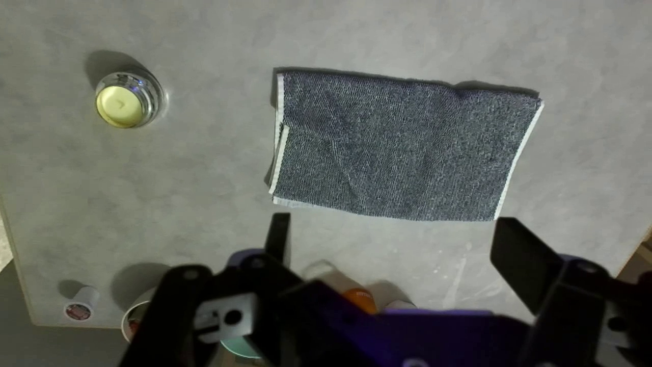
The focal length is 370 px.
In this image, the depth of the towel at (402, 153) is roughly 61.0 cm.
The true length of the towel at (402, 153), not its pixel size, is 41.8 cm.
